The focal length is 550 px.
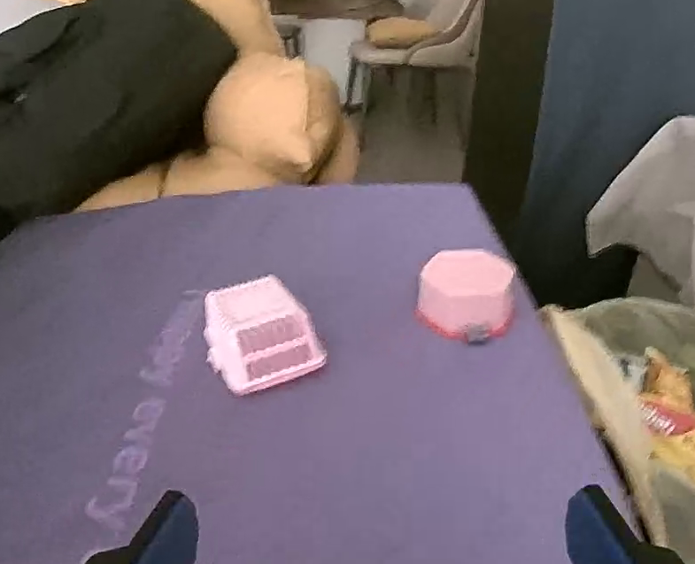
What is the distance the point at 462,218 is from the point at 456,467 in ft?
0.986

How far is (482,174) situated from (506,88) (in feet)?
0.664

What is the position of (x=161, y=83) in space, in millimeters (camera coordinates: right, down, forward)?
(-271, -296, 729)

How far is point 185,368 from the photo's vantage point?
1.091 ft

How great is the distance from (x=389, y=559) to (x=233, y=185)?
0.554 m

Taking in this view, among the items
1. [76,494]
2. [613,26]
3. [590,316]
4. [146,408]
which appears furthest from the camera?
[613,26]

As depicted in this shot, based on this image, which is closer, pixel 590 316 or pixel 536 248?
pixel 590 316

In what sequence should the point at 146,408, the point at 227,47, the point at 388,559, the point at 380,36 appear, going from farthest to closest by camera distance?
the point at 380,36 > the point at 227,47 > the point at 146,408 > the point at 388,559

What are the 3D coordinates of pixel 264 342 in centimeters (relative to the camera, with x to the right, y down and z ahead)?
(-4.7, 3.3, 30.3)

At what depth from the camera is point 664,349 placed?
42.2cm

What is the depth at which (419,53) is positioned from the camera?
2.128 metres

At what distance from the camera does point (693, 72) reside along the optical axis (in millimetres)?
518

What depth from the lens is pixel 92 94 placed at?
675mm

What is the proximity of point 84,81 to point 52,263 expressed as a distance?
37.2 centimetres

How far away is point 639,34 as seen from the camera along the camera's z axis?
0.506 meters

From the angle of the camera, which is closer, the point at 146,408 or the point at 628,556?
the point at 628,556

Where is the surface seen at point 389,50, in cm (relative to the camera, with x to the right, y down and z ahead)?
(16.7, -99.2, 217.4)

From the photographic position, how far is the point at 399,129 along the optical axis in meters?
2.707

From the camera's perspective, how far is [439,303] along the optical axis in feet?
1.131

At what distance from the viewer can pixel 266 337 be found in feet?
0.994

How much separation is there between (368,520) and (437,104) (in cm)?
284.0

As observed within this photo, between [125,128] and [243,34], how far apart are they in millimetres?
441

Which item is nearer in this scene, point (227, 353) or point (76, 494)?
point (76, 494)
